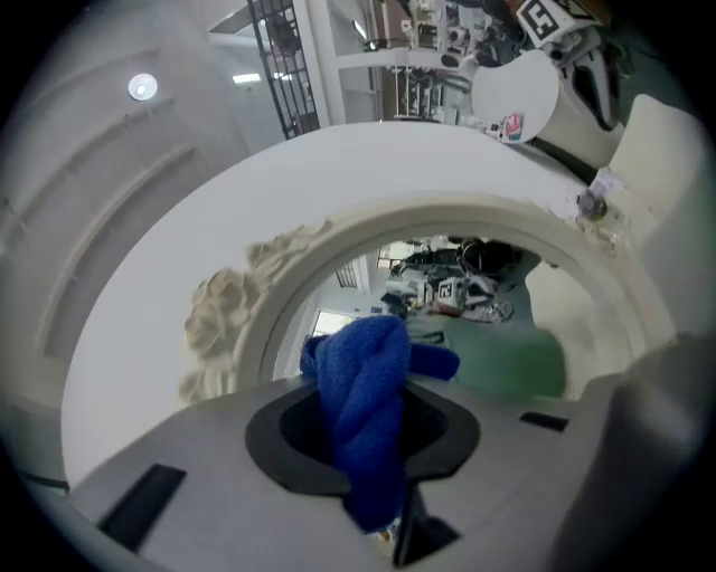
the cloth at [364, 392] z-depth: 0.072 meters
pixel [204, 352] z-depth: 0.114 meters
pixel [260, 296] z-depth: 0.156 meters
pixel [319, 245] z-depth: 0.191 meters
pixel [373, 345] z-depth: 0.086 meters
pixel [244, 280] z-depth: 0.153 meters
